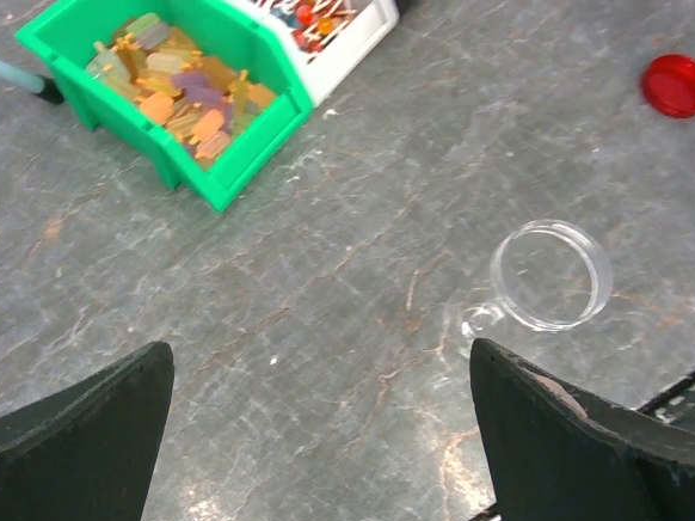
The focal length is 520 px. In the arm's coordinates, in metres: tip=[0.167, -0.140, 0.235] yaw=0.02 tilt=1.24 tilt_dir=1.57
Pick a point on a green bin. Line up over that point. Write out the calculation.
Green bin: pixel (77, 23)
Spot straight below the gripper: (302, 428)
Error right in the image ≈ -0.173 m
Error up in the image ≈ 0.287 m
Image right, in the arm's axes = (cos(yaw), sin(yaw)) = (cos(0.02), sin(0.02)) = (1.000, 0.020)
Image up, in the arm's axes = (-sin(yaw), cos(yaw)) = (-0.020, 1.000)
Move = error right × image right + error up × image up = -0.173 × (1.000, 0.020) + 0.287 × (-0.020, 1.000) = (-0.179, 0.284) m
New position = tip + move = (0.167, -0.140) + (-0.179, 0.284) = (-0.012, 0.144) m
Length of the move = √((-0.179)² + 0.284²) = 0.336 m
Lined up already (within 0.02 m)? 0.336 ≥ 0.02, so no
